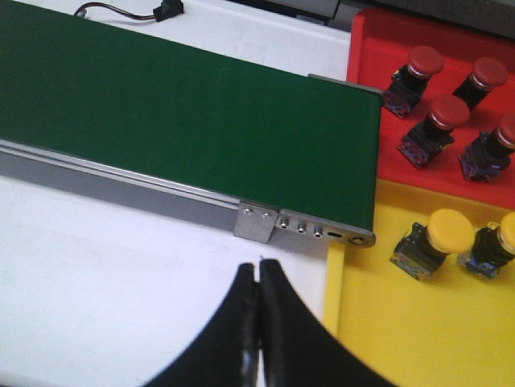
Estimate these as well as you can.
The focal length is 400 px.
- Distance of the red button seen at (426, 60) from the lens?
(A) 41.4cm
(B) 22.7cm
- A
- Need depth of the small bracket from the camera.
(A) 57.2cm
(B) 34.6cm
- B
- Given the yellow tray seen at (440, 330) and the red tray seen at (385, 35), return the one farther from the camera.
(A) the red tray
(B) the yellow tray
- A
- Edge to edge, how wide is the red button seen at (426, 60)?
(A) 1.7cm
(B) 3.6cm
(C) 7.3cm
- B
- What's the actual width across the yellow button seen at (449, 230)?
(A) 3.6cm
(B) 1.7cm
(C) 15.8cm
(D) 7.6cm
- A
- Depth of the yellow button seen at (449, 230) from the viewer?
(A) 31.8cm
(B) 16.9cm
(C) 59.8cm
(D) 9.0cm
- A
